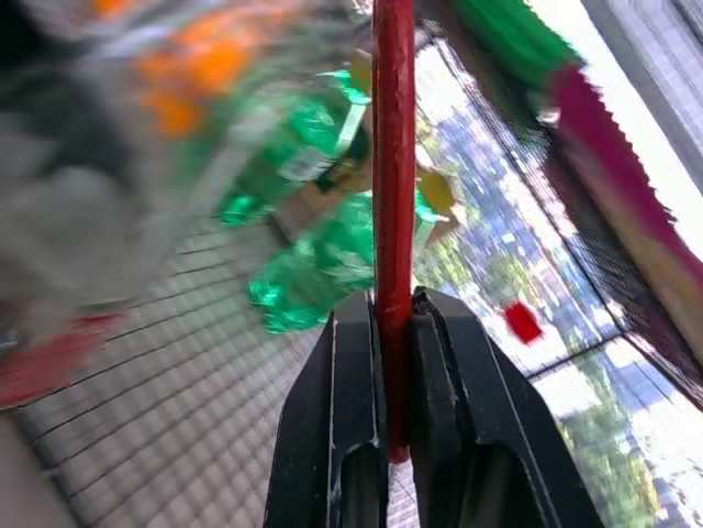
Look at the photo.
Q1. Tell me the distance from the viewpoint to the red bottle opener seen at 392,210. I need it in cm. Roughly is fine.
A1. I'd estimate 8 centimeters.

Q2. Guess how far the point at 190,339 is from the lens. I need it in cm. Roughly is fine.
A2. Close to 25 centimeters.

Q3. What's the 3D distance the red bottle opener seen at 392,210 to the point at 190,339 in cm? Roughly is fine.
A3. They're about 20 centimeters apart.

Q4. Camera-to-point at 403,298 range in cm? Roughly is fine.
A4. It's 8 centimeters away.

Q5. what is distance of the point at 280,319 to the camera
I need it in cm. Roughly is fine.
A5. Depth: 31 centimeters.

Q6. Work out how far the point at 546,409 is from the camera's viewpoint. I need it in cm. Roughly is fine.
A6. About 6 centimeters.

